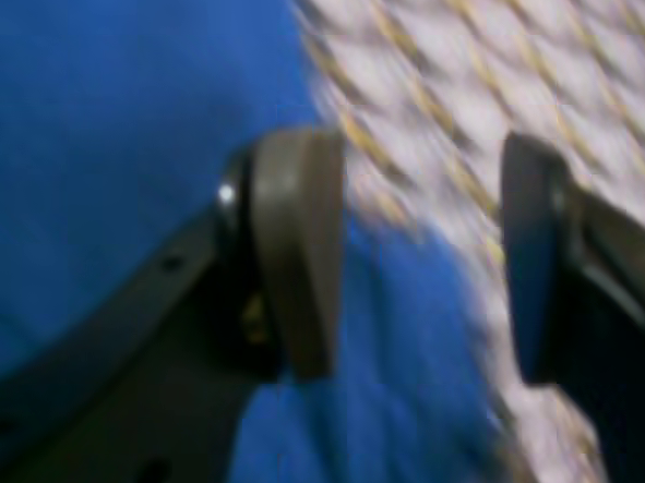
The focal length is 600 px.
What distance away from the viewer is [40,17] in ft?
0.594

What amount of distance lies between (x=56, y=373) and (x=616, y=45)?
0.227 metres

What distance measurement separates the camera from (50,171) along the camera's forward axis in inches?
7.09

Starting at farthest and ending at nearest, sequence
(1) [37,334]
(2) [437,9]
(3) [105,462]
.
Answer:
(2) [437,9] > (1) [37,334] > (3) [105,462]

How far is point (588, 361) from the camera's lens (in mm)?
83

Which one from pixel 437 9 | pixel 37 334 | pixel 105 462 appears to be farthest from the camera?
pixel 437 9

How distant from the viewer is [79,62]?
0.182 meters

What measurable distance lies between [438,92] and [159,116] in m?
0.091

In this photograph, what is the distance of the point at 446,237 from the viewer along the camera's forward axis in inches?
7.88

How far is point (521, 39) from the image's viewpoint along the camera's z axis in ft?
0.694

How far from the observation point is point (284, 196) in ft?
0.274

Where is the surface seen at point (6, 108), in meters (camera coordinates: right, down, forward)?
(-0.086, -0.037, 0.179)

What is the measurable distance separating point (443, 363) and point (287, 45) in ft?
0.378

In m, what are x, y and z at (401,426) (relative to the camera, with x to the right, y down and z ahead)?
(0.025, 0.058, 0.187)

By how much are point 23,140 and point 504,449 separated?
0.571ft

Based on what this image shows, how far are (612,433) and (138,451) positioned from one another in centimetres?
6.1

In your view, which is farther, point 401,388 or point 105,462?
point 401,388

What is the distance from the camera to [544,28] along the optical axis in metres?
0.214

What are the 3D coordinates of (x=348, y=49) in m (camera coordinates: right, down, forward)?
(0.009, -0.065, 0.201)

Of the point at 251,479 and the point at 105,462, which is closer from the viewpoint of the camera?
the point at 105,462

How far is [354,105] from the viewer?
199 millimetres

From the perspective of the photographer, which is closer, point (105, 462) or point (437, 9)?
point (105, 462)

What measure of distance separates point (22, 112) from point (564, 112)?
0.176 metres
